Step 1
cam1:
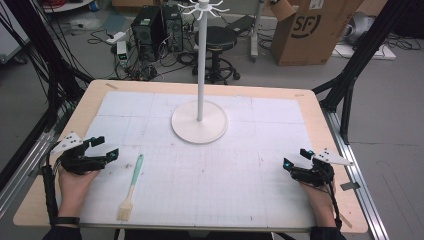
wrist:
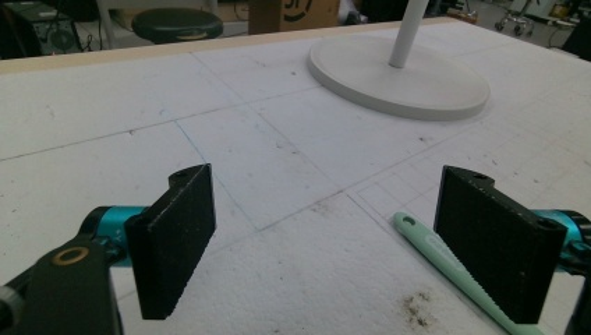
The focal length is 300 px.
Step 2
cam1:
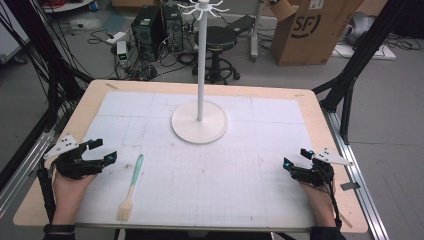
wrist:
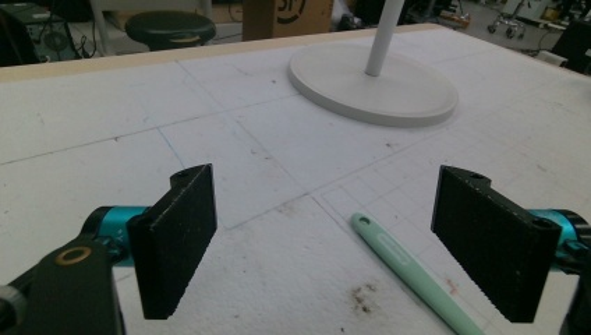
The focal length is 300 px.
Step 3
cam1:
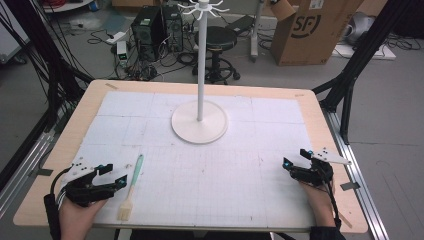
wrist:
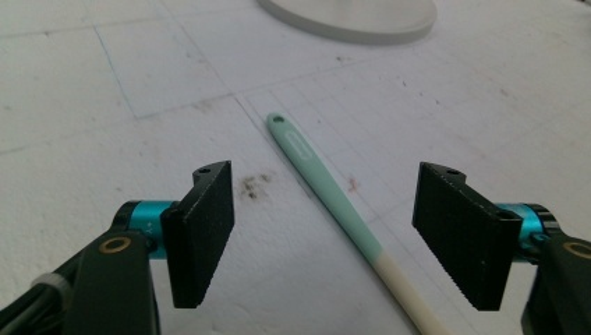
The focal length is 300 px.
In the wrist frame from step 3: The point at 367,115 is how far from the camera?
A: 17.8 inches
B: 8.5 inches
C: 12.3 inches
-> B
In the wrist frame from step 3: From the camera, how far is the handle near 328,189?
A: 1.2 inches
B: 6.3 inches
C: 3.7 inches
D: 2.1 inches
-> B
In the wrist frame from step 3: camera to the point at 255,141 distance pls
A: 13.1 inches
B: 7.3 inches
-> B
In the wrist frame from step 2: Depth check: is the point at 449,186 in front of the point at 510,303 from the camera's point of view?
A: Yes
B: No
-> B
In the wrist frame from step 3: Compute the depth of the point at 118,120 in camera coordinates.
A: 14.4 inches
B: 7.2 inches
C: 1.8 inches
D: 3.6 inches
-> B
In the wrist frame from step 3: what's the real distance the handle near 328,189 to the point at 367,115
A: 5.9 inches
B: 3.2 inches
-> B
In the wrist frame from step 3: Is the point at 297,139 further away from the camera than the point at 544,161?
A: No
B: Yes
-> A
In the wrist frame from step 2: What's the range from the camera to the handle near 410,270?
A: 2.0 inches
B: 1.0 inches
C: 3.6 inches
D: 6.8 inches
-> D
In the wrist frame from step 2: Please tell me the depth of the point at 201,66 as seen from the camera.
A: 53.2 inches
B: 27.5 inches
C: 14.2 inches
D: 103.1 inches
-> C
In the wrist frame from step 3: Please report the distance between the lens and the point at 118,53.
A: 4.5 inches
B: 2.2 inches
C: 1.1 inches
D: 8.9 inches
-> D
